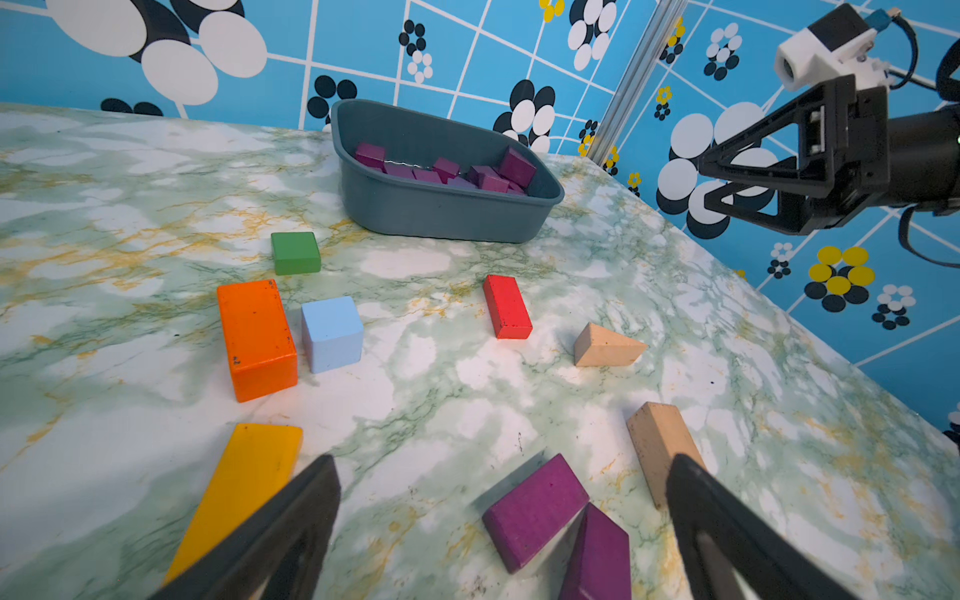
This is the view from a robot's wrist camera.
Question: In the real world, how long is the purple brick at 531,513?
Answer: 0.061 m.

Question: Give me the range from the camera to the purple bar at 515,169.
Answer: 0.440 m.

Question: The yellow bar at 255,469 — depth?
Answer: 0.154 m.

